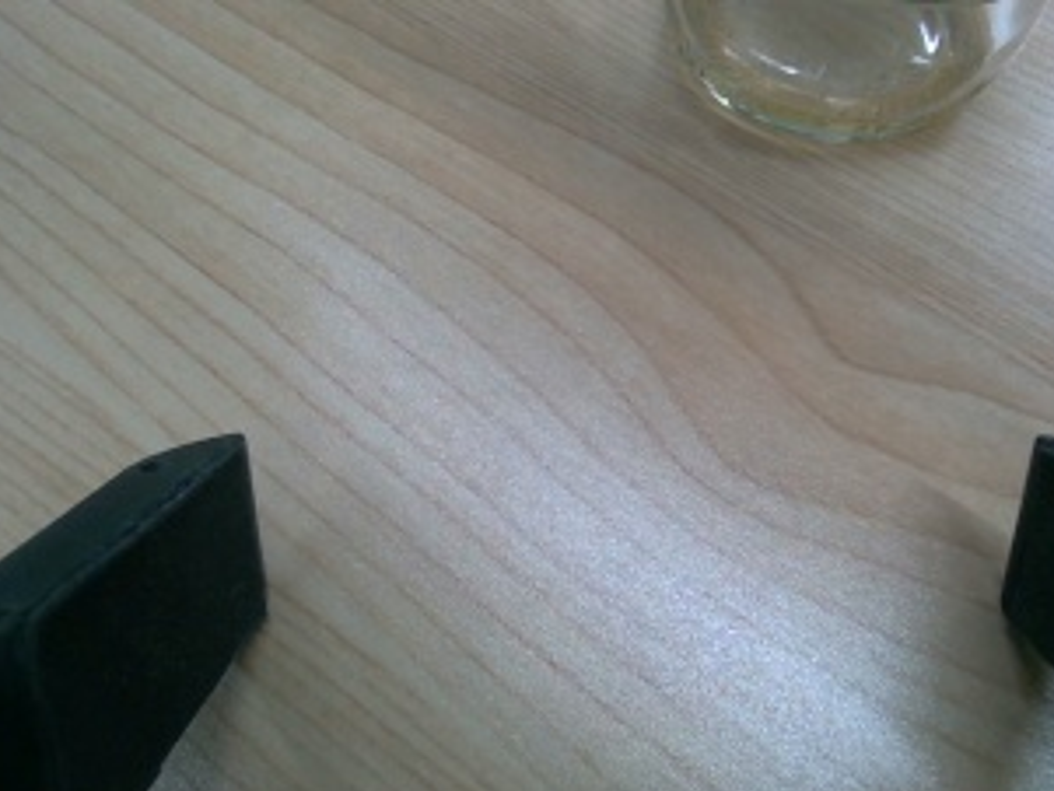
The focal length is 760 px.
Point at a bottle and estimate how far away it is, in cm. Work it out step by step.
Position in the image: (835, 71)
Endpoints: (688, 71), (992, 71)
Size in pixels = 992 - 688 = 304 px
Physical size: about 5.6 cm
Depth = focal length * physical size / size in pixels = 760 * 5.6 / 304 = 14.0 cm
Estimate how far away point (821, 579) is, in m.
0.099
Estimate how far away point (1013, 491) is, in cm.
10.5
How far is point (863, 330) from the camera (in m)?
0.115
